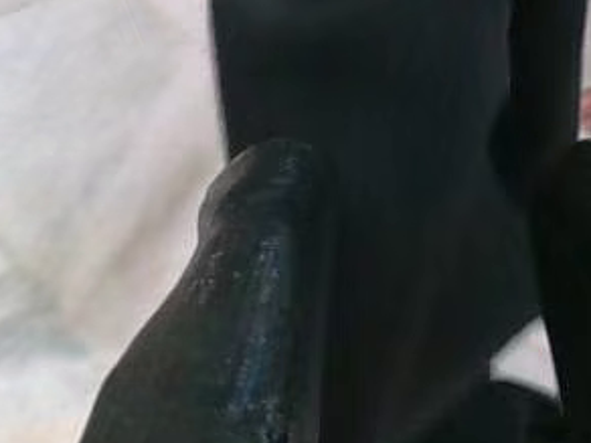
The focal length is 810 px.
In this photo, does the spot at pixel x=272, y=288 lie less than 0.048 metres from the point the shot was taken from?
No.
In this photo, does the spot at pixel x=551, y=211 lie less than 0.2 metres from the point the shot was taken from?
Yes.
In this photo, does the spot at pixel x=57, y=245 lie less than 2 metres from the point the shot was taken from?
Yes.
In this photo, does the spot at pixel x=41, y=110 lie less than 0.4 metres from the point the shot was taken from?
No.
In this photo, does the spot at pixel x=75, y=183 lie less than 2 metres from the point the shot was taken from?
Yes.
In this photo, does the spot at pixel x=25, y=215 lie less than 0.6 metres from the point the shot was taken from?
No.
